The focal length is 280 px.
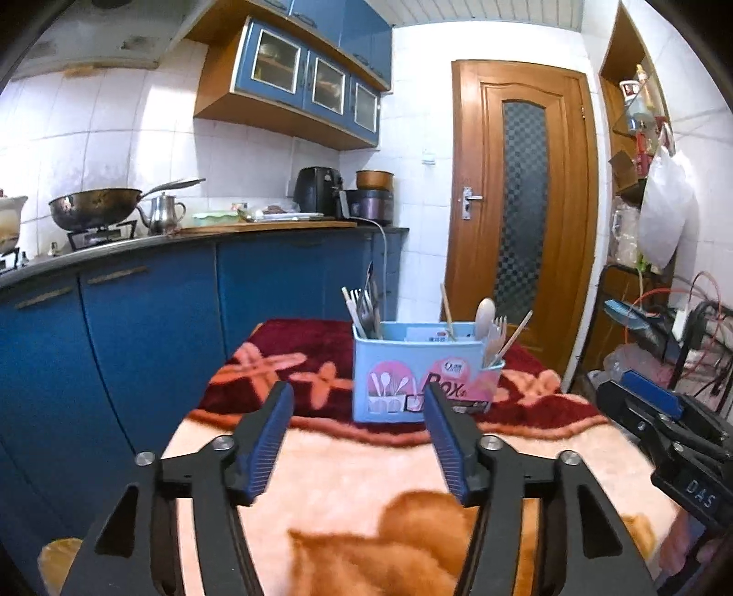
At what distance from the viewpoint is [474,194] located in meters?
1.328

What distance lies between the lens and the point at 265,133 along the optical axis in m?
1.193

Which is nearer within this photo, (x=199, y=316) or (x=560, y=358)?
(x=199, y=316)

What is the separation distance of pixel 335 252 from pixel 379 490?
997mm

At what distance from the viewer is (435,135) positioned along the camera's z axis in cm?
139.6

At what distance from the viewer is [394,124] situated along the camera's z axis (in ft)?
4.906

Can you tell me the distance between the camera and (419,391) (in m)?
0.311

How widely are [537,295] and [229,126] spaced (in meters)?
1.796

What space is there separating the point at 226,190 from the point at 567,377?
2092 millimetres

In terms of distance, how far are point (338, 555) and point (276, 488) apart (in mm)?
86

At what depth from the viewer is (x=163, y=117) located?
0.723m

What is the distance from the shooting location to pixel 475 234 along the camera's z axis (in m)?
1.393

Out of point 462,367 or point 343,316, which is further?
point 343,316

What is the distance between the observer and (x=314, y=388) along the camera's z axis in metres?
0.381

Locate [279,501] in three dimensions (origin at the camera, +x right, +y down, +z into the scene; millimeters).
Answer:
(-71, 165, 203)

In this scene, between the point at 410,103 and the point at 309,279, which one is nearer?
the point at 309,279

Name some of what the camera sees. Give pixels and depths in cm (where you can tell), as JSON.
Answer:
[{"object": "blanket-covered table", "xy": [356, 477], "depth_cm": 24.0}, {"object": "blue kitchen counter", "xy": [138, 284], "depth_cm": 49.1}, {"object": "wok", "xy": [95, 209]}, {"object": "white spoon", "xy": [484, 311], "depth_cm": 35.4}, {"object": "wooden door", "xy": [522, 205], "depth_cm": 124.8}, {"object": "light blue utensil box", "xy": [412, 366], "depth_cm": 30.1}]

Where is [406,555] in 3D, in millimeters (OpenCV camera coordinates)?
(36, 187, 158)
